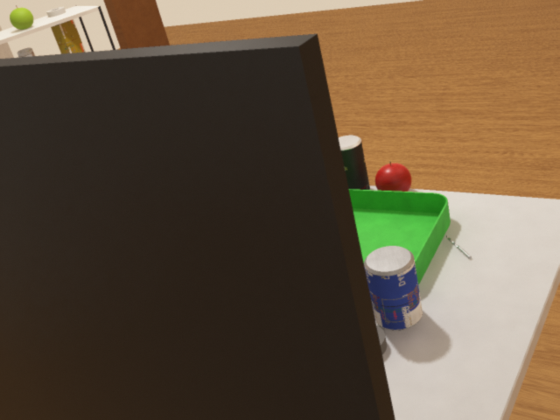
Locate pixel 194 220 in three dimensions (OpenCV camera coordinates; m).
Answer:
(-0.059, 0.007, 0.443)

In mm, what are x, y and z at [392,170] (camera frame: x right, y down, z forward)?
(226, -80, 1281)

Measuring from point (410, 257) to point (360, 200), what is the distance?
0.375m

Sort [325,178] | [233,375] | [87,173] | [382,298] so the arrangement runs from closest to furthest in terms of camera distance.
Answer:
1. [325,178]
2. [87,173]
3. [233,375]
4. [382,298]

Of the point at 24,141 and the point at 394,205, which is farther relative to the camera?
the point at 394,205

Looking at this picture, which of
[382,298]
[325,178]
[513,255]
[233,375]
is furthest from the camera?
[513,255]

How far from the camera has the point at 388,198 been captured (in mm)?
1256

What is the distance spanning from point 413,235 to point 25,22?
5.394 ft

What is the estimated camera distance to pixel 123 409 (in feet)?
2.219

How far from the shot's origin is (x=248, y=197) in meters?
0.402

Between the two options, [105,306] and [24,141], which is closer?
[24,141]

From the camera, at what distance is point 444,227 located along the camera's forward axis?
115.5cm

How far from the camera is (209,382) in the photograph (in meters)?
0.550

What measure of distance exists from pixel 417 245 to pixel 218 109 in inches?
32.50

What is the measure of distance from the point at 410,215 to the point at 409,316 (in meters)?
0.328

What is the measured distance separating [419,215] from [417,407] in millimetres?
478

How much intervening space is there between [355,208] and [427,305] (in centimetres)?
35.4

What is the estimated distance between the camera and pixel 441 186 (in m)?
2.608

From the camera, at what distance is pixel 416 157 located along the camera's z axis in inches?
113.72

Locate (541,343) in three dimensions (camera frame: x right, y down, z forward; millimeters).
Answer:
(714, 365, 1739)

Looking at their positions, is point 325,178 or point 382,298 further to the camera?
point 382,298

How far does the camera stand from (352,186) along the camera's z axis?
1.334 metres

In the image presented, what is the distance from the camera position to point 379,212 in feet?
4.179
